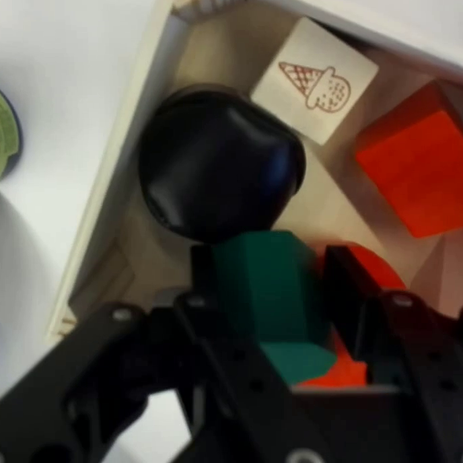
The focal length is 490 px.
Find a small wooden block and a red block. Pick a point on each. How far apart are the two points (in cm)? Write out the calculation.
Small wooden block: pixel (318, 77), depth ≈ 15.4 cm
Red block: pixel (420, 161), depth ≈ 16.3 cm
Gap in the image plane ≈ 4.4 cm
Depth gap = 16.3 - 15.4 = 0.9 cm
Total distance = sqrt(gap in the image plane^2 + depth gap^2) = sqrt(4.4^2 + 0.9^2) = 4.5 cm
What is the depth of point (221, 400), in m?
0.087
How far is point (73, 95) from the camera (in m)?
0.196
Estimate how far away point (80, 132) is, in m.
0.200
